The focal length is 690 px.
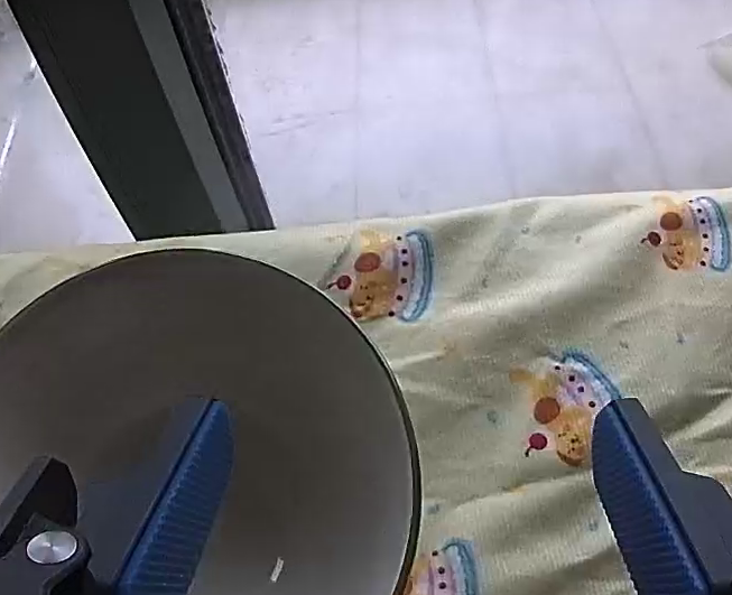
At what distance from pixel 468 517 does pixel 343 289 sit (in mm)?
94

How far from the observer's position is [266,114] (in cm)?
48.3

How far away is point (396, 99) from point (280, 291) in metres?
0.34

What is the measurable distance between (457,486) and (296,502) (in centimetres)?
5.6

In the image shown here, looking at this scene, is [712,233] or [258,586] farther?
[712,233]

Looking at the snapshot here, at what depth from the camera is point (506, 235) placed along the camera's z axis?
0.26m

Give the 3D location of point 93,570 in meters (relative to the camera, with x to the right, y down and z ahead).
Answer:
(-0.034, 0.034, 0.076)

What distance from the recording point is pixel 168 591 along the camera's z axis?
8.6cm

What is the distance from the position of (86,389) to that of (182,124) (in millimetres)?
256

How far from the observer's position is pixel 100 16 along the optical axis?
1.059ft

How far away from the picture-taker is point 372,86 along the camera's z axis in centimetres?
46.7

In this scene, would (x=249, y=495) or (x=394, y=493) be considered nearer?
(x=394, y=493)

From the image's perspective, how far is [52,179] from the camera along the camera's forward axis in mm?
1409

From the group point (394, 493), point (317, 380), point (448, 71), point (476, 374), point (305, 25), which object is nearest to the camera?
point (394, 493)

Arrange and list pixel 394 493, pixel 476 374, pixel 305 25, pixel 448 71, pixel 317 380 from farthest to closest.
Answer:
pixel 448 71 > pixel 305 25 > pixel 476 374 > pixel 317 380 > pixel 394 493

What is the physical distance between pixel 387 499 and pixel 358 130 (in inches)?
15.38

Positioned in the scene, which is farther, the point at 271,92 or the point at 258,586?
the point at 271,92

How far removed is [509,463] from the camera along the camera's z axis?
8.23 inches

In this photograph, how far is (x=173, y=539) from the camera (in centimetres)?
9.0

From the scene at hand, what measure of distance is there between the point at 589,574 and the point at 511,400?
0.06 metres

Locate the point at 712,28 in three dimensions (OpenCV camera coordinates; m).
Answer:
(0.248, -0.190, 0.424)

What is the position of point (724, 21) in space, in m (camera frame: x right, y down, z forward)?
(0.256, -0.194, 0.417)

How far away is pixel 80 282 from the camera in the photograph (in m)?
0.18
